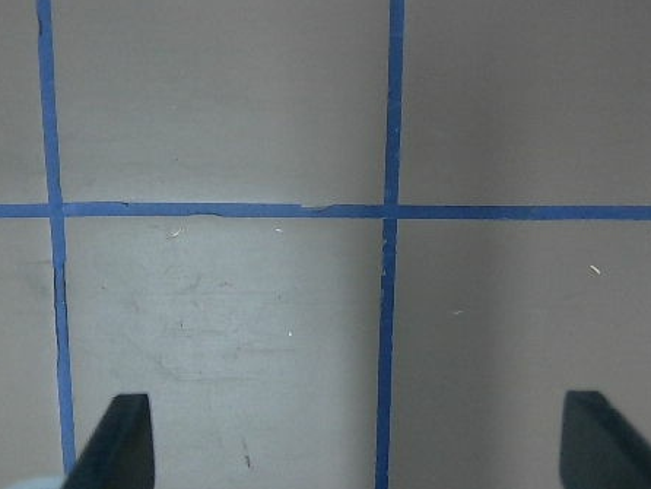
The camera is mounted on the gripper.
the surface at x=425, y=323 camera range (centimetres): 50.4
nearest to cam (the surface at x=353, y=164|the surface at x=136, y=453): surface at x=136, y=453
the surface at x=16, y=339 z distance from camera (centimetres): 50.5
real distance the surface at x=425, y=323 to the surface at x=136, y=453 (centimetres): 39.0
